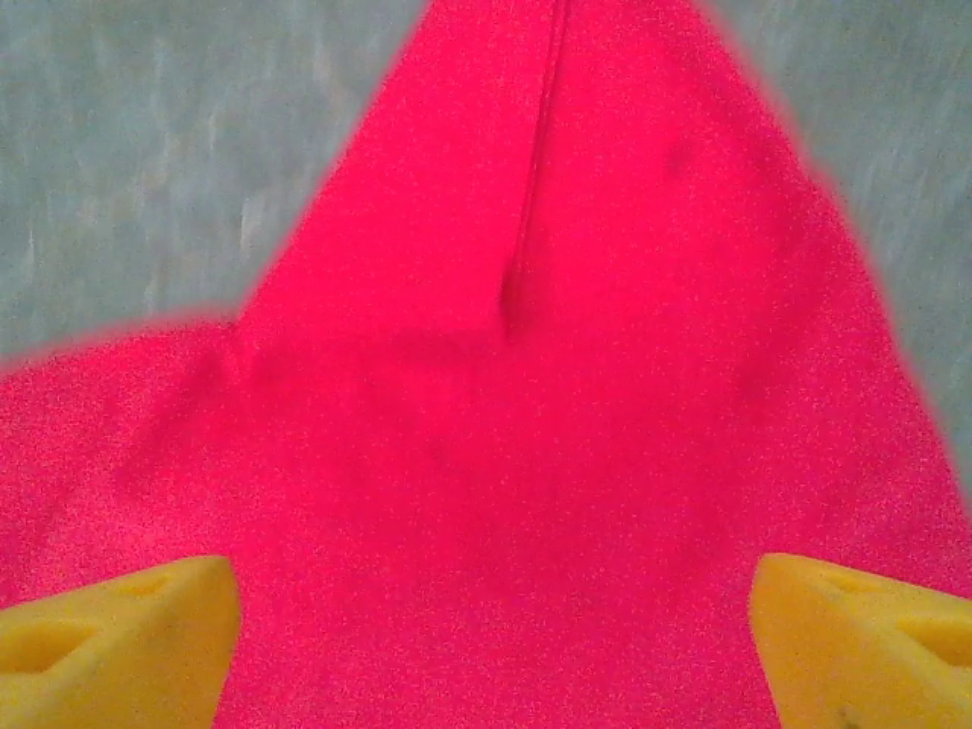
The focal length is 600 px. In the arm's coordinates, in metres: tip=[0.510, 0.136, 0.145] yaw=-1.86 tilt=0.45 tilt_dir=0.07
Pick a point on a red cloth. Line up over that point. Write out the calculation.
Red cloth: pixel (562, 363)
Going straight down, the gripper lands at: (550, 447)
Offset right in the image ≈ 0.005 m
Offset up in the image ≈ 0.030 m
Image right, in the arm's axes = (cos(yaw), sin(yaw)) = (cos(-1.86), sin(-1.86)) = (-0.285, -0.958)
Image up, in the arm's axes = (-sin(yaw), cos(yaw)) = (0.958, -0.285)
Move = offset right × image right + offset up × image up = 0.005 × (-0.285, -0.958) + 0.030 × (0.958, -0.285) = (0.027, -0.013) m
Target = tip + move = (0.510, 0.136) + (0.027, -0.013) = (0.537, 0.123) m
Length of the move = √(0.027² + (-0.013)²) = 0.030 m
Lined up already (within 0.02 m)? 0.030 ≥ 0.02, so no
